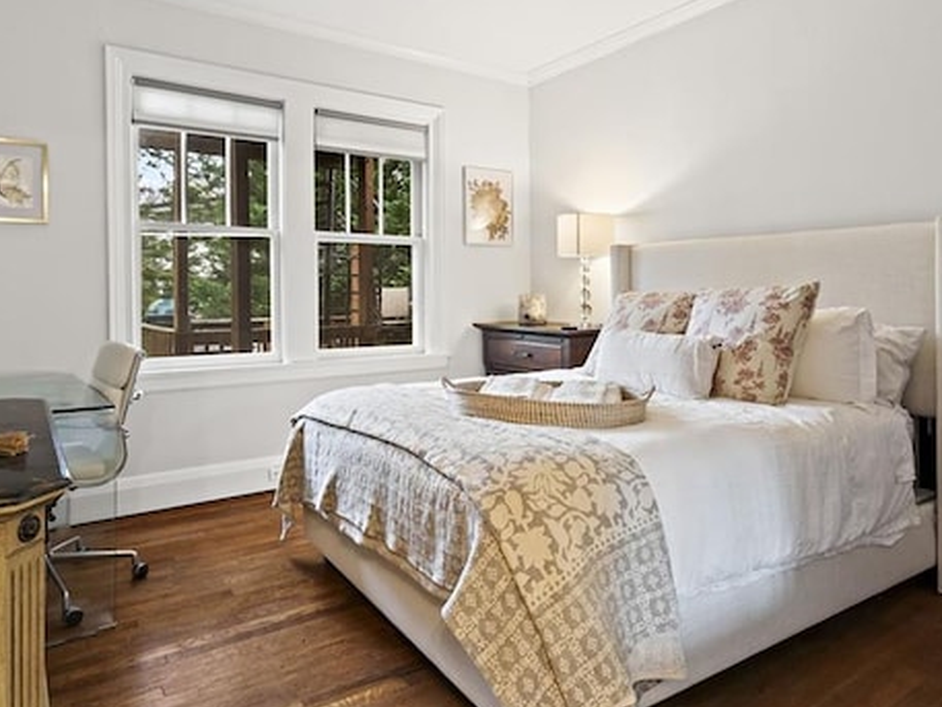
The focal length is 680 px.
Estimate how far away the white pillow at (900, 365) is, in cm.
260.0
